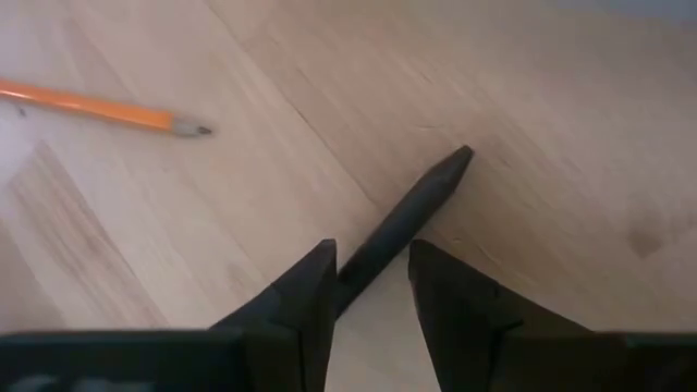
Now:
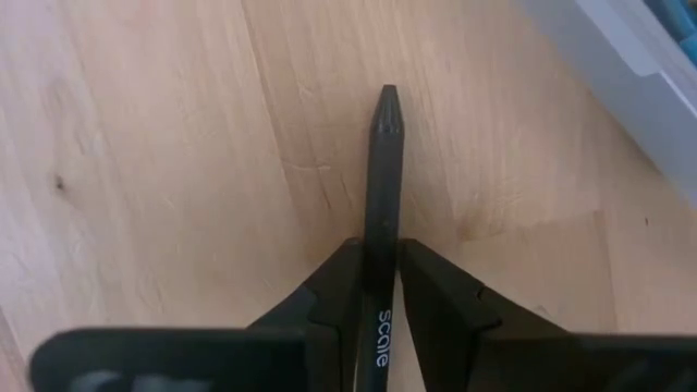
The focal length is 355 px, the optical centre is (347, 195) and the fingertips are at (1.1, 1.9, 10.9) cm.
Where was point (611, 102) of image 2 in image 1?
out of view
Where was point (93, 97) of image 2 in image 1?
[259, 272]
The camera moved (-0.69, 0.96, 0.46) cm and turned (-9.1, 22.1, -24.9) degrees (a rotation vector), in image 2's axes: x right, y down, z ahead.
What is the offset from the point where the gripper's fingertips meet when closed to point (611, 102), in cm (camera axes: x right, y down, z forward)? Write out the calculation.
In image 1: out of view, so can't triangulate
Estimated depth: about 9.3 cm
Right of the camera = (x - centre x) * depth / focal length = (611 - 347) * 9.3 / 355 = 6.9 cm
Down from the camera = (y - centre y) * depth / focal length = (102 - 195) * 9.3 / 355 = -2.4 cm
Offset = (right, down, depth) - fingertips = (6.9, -2.4, 9.3) - (1.1, 1.9, 10.9) = (5.8, -4.3, -1.6) cm
Between the fingers? no
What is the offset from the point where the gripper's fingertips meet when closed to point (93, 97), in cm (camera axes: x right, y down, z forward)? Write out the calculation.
In image 1: (259, 272)
Lens distortion: small
Without the rotation = (259, 272) rotated by (9.1, -22.1, 24.9) degrees = (77, 139)
Parallax in y = 139 - 97 = 42 px
Pixels from centre = 139 - 195 = -56 px
Depth = (focal length * move down - pixels from centre * move ahead) / parallax = (355 * 0.96 - (-56) * 0.46) / 42 = (340.8 - (-25.76)) / 42 = 366.56 / 42 = 8.7 cm
Right of the camera: about -6.4 cm
Down from the camera: about -2.5 cm
Offset = (right, down, depth) - fingertips = (-6.4, -2.5, 8.7) - (1.1, 1.9, 10.9) = (-7.5, -4.4, -2.2) cm
Between the fingers? no
